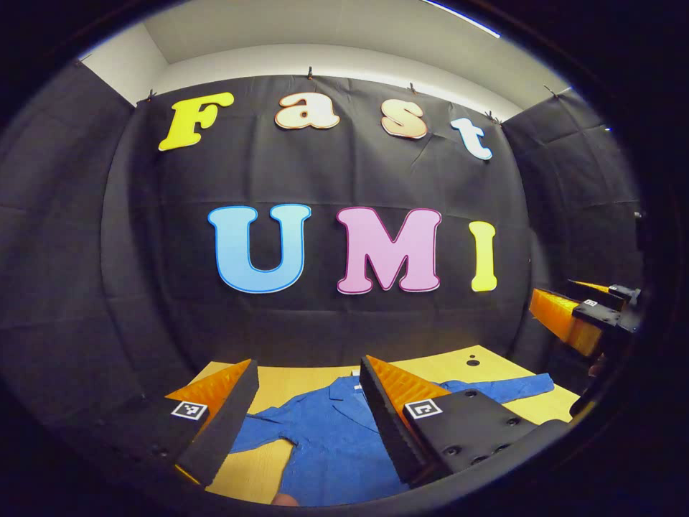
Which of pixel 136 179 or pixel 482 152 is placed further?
pixel 482 152

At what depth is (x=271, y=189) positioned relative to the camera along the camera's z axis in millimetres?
682

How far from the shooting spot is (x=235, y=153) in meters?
0.647

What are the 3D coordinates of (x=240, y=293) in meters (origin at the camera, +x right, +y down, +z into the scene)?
(-0.329, 0.127, 0.673)

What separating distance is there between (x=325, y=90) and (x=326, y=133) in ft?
0.910

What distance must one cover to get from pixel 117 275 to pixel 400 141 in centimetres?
117.1

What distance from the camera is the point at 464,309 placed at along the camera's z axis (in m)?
0.827

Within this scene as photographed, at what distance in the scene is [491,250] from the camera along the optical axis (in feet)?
2.694

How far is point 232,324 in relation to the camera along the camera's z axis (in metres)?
0.672

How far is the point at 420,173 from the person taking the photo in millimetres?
782

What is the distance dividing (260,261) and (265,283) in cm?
8.1

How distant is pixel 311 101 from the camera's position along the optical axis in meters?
0.691

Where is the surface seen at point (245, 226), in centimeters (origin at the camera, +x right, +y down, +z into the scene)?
(-30.7, -11.6, 66.2)

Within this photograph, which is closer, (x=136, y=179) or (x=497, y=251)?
(x=136, y=179)

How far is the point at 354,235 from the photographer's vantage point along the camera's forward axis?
0.725 metres

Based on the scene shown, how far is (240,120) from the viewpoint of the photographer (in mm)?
639

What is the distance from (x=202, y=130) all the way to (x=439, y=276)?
1077 millimetres

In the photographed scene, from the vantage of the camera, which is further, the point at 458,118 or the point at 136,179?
the point at 458,118

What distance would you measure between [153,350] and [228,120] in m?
1.009

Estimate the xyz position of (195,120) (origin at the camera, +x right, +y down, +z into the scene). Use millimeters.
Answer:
(-545, -632, 598)

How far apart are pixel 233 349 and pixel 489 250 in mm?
1075
